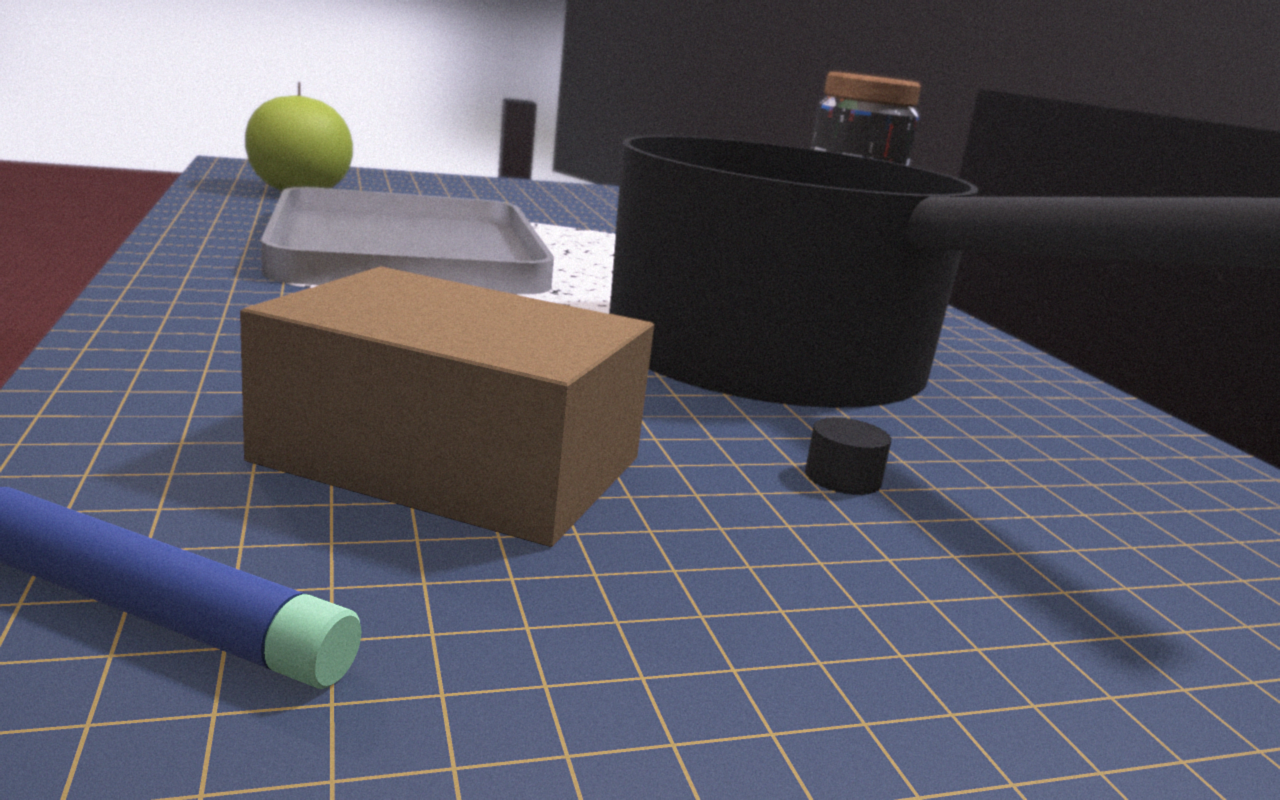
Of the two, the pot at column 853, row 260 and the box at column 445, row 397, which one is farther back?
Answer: The pot.
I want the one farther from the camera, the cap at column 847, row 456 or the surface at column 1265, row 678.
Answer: The cap at column 847, row 456.
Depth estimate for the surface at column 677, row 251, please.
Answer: 0.427 m.
